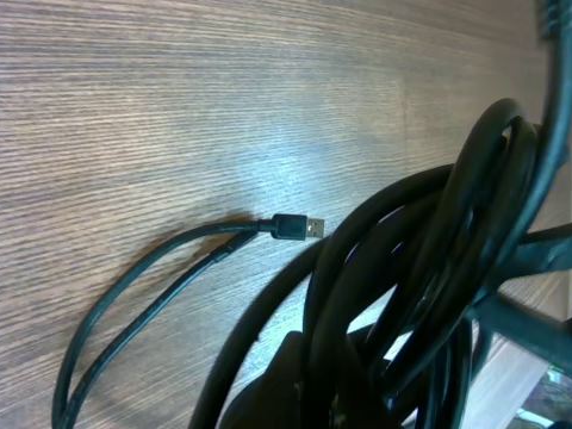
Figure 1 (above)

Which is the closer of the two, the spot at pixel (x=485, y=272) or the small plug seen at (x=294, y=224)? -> spot at pixel (x=485, y=272)
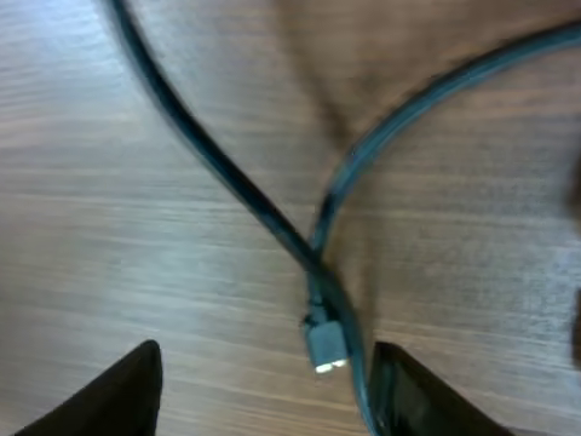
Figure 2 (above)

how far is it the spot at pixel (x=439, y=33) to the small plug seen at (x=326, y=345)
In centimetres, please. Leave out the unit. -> 10.5
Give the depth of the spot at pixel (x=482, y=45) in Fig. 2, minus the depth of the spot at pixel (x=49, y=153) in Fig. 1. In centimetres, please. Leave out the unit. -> -8.2
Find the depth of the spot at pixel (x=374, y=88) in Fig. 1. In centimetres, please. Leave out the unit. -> 30.0
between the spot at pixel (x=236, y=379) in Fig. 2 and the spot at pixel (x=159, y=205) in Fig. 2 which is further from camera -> spot at pixel (x=236, y=379) in Fig. 2
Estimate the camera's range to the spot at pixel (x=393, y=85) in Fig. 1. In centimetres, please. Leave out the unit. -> 31.4
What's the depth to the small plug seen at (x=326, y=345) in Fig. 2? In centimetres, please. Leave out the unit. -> 14.4
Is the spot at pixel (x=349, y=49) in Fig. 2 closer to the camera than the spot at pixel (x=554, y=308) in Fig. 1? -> yes
